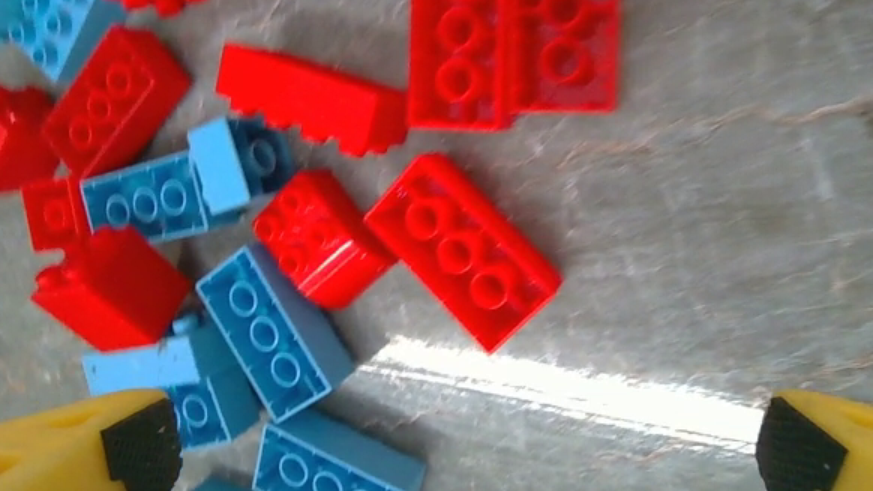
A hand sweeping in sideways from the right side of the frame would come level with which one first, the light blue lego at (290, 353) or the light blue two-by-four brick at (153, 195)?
the light blue lego
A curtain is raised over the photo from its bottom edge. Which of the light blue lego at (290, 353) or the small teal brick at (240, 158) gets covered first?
the light blue lego
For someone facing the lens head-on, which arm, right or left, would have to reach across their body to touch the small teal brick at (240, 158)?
left
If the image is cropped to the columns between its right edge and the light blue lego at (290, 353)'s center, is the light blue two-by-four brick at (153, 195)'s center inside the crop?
no
